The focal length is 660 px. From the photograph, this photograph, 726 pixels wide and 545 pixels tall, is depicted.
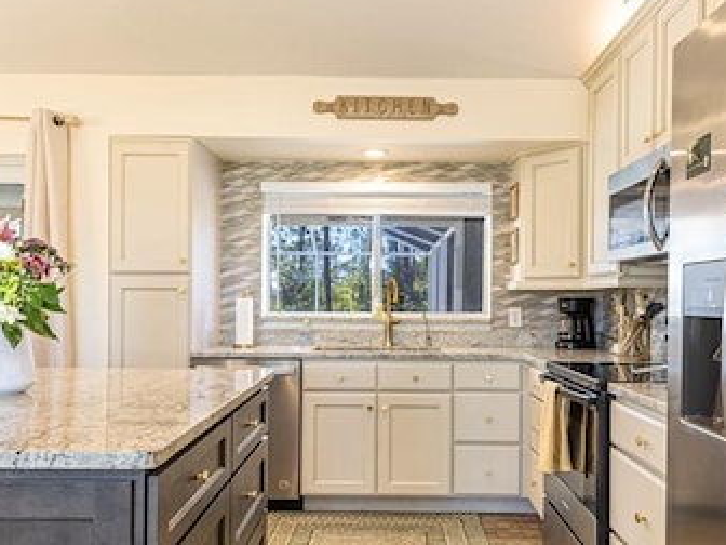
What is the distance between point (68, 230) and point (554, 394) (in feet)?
8.95

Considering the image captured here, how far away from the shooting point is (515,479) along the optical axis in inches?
143

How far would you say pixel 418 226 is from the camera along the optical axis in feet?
14.2

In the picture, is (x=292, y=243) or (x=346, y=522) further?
(x=292, y=243)

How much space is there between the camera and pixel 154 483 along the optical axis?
47.3 inches

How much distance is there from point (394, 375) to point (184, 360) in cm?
116

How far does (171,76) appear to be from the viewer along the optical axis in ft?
12.3

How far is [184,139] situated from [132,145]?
290 mm

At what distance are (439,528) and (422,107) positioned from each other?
2.28 metres

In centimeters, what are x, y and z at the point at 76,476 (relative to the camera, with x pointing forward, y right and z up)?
(118, -51, -36)

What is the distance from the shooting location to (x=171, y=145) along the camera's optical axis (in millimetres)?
3775

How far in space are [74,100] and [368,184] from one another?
1.77 m

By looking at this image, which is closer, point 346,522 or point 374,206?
point 346,522

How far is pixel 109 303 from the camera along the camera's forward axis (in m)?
3.73

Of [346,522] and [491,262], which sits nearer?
[346,522]

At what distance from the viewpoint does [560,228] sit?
12.1 feet

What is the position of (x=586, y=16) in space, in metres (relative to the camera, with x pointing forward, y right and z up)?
(3.26, 1.09, 1.24)

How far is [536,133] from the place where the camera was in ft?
12.1

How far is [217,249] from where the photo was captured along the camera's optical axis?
167 inches

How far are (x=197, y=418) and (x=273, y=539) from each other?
2018 millimetres

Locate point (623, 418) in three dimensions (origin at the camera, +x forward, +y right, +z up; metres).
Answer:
(2.15, 0.86, -0.48)
